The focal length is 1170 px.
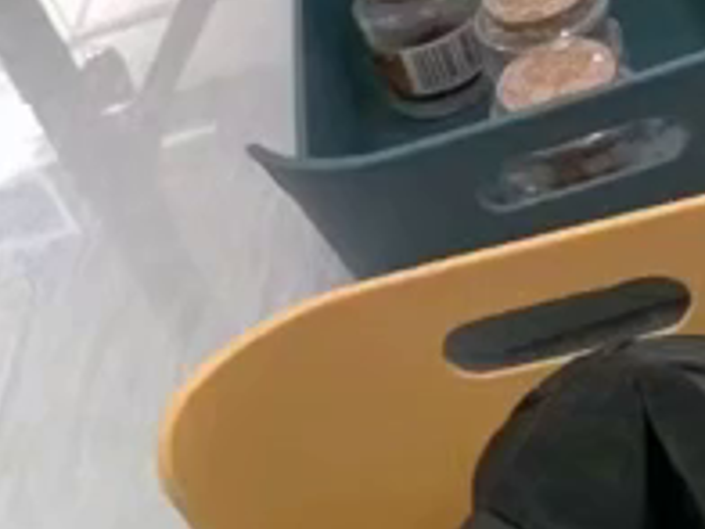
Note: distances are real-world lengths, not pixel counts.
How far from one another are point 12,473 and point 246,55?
0.648ft

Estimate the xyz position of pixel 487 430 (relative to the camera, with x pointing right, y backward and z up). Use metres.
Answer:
(0.027, -0.230, -0.032)

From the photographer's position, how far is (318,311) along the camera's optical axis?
0.217m

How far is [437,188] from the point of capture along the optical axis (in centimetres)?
25.5

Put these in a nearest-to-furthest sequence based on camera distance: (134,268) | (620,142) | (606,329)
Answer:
1. (606,329)
2. (620,142)
3. (134,268)

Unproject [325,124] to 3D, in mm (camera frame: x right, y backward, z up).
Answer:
(-7, -359, 43)

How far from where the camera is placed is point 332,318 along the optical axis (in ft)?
0.716

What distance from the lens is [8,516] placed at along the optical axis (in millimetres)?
317

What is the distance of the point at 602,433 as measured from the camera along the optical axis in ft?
0.287

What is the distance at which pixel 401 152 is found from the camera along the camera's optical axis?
0.813ft

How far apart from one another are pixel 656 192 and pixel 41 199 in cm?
24.7

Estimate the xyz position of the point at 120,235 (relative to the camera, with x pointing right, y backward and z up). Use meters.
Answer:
(-0.074, -0.396, 0.010)

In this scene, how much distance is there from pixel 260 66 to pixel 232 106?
26 millimetres

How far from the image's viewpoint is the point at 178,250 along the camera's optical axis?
1.248 ft

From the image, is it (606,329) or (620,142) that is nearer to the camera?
(606,329)

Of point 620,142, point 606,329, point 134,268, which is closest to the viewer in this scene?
point 606,329

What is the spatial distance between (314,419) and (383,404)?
0.52 inches

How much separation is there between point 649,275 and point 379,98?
7.88 inches

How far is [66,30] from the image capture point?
21.28 inches

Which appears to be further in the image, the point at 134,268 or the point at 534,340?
the point at 134,268

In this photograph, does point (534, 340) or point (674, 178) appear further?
point (674, 178)

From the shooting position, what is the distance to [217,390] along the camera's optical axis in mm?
213

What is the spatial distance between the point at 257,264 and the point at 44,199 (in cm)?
10.8
